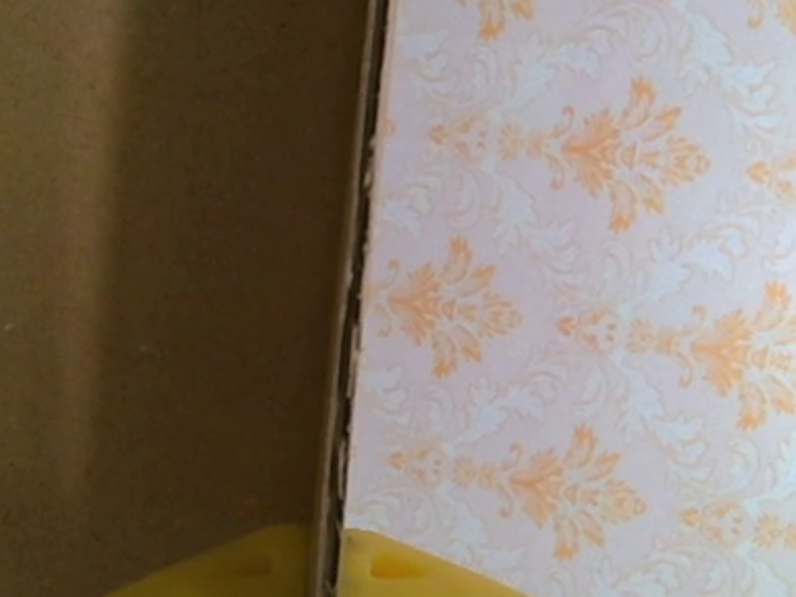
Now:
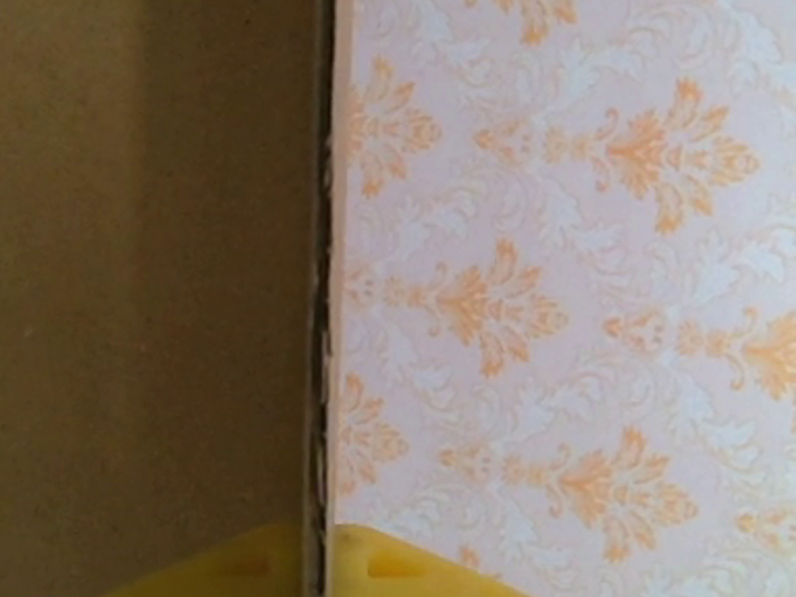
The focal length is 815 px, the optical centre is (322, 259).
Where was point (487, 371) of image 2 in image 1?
[439, 371]
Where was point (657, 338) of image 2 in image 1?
[610, 336]
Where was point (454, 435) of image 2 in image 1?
[404, 437]
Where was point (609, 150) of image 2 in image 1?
[565, 148]
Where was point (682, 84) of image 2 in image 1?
[637, 83]
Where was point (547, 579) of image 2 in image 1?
[497, 580]
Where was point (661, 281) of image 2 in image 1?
[614, 280]
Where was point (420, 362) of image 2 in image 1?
[371, 363]
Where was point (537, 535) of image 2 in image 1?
[487, 536]
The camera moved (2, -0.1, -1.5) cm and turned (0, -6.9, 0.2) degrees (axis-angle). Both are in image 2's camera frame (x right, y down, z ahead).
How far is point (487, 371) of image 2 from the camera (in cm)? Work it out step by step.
Match in image 1: (439, 371)
Lens distortion: small
With the camera's turn undone = (439, 371) rotated by (0, 6.9, -0.2) degrees = (542, 373)
Shift in x = 542 - 487 = 55 px
Pixels from centre = 542 - 322 = 220 px
Depth = (focal length * move right - pixels from centre * move ahead) / shift = (815 * 2 - 220 * (-1.5)) / 55 = (1630 - (-330)) / 55 = 1960 / 55 = 35.6 cm
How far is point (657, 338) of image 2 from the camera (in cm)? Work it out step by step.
Match in image 1: (610, 336)
Lens distortion: small
With the camera's turn undone = (610, 336) rotated by (0, 6.9, -0.2) degrees = (726, 339)
Shift in x = 726 - 657 = 69 px
Pixels from centre = 726 - 322 = 404 px
Depth = (focal length * move right - pixels from centre * move ahead) / shift = (815 * 2 - 404 * (-1.5)) / 69 = (1630 - (-606)) / 69 = 2236 / 69 = 32.4 cm
